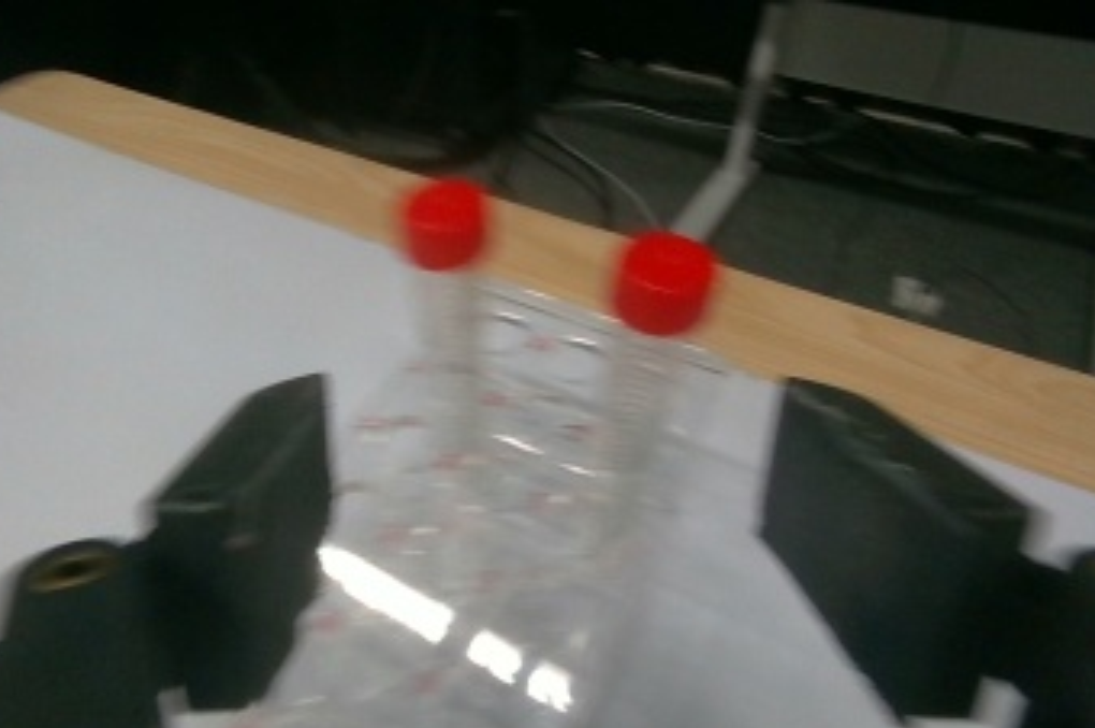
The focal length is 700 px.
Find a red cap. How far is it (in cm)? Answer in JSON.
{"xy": [668, 272], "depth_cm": 13.2}
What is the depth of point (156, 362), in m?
0.301
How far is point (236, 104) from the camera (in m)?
1.513
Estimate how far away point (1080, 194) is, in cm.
154.5
